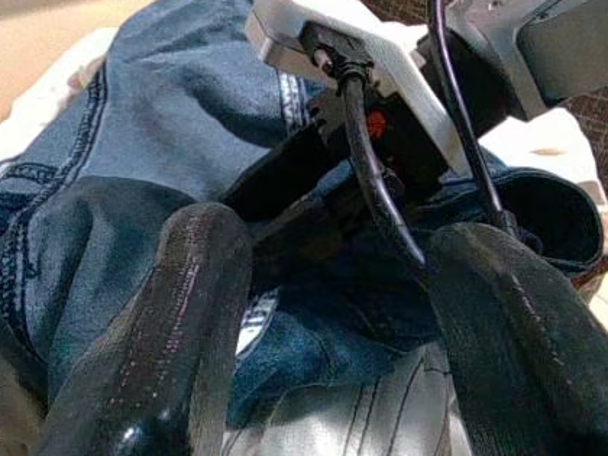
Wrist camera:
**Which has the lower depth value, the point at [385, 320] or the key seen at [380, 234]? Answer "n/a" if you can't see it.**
n/a

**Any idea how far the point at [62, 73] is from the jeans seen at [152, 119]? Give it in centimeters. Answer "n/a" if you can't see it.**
12.7 cm

